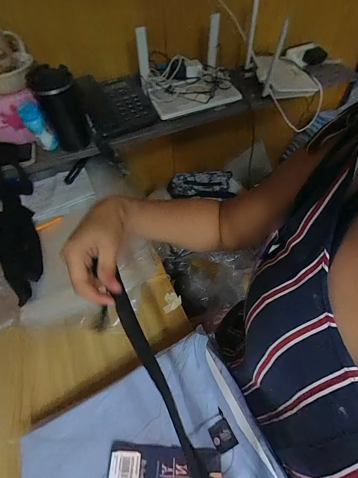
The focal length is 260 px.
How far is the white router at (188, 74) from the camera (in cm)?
64.2
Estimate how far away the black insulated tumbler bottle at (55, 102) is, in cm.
55.9
